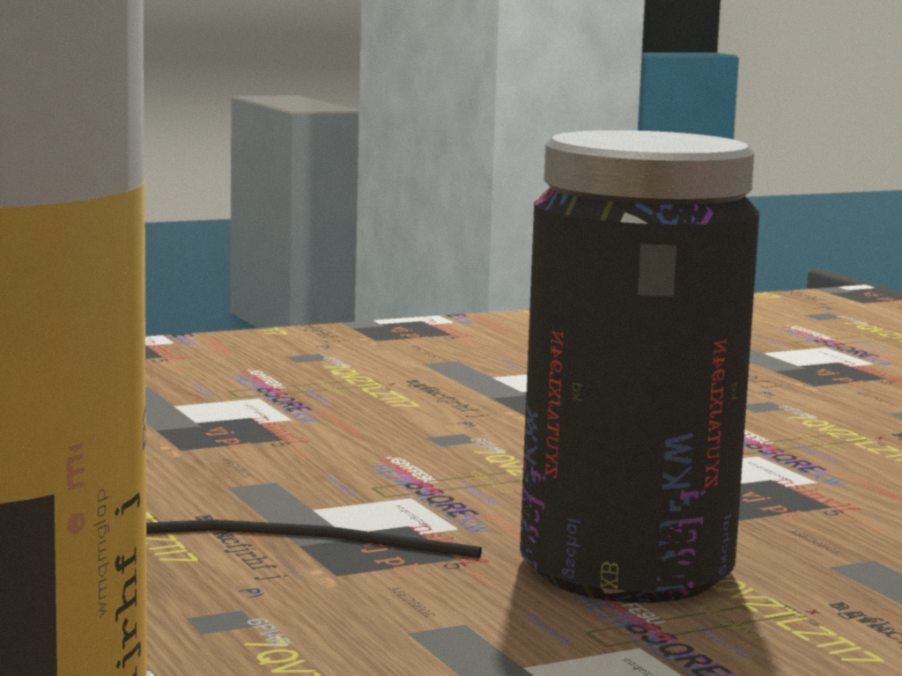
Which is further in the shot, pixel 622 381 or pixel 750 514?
pixel 750 514

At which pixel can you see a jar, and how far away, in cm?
(638, 363), 53.4 cm

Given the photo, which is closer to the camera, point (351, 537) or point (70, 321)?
point (70, 321)

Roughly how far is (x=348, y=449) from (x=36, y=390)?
40.0 cm

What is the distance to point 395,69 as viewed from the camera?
8.209 feet

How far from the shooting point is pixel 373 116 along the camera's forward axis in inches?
101.48

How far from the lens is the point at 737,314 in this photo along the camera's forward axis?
1.785 ft

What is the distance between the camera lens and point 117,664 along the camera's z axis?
0.34 metres

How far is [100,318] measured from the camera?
32.3 cm

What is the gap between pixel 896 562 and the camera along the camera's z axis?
60.1 cm

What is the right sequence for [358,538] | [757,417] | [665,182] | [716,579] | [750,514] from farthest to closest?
[757,417] > [750,514] > [358,538] > [716,579] > [665,182]

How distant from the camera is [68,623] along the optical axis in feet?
1.08

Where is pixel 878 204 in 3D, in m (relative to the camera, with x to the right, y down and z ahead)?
(1.452, -0.453, 6.220)

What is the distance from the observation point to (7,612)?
0.32 m

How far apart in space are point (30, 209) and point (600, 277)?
0.828 ft

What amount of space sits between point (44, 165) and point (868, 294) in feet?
2.68

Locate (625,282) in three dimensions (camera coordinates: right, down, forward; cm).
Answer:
(5.1, -1.6, 53.0)

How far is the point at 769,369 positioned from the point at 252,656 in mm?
422
